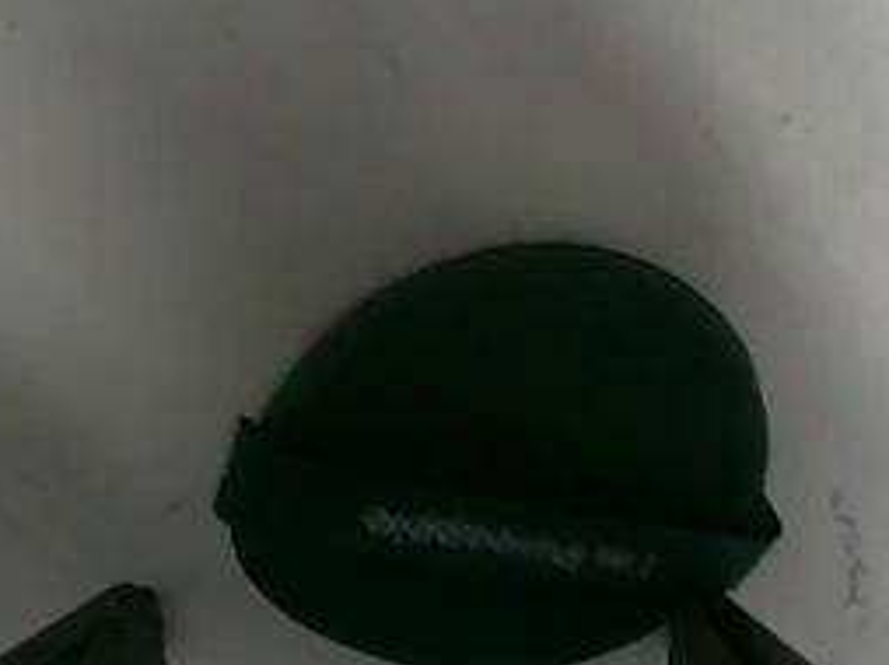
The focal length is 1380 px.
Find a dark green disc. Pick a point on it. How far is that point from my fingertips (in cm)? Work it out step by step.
Where the fingertips would meet: pixel (411, 614), depth: about 14.9 cm
Dark green disc: pixel (512, 460), depth: about 12.9 cm
Forward = object depth - fingertip depth = 12.9 - 14.9 = -2.0 cm
Right of the fingertips: about 1.0 cm
Down from the fingertips: about -1.7 cm
Distance = sqrt(forward^2 + right^2 + down^2) = sqrt((-2.0)^2 + 1.0^2 + (-1.7)^2) = 2.8 cm
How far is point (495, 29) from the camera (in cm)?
11.4
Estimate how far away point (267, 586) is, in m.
0.139
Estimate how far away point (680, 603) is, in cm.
13.9
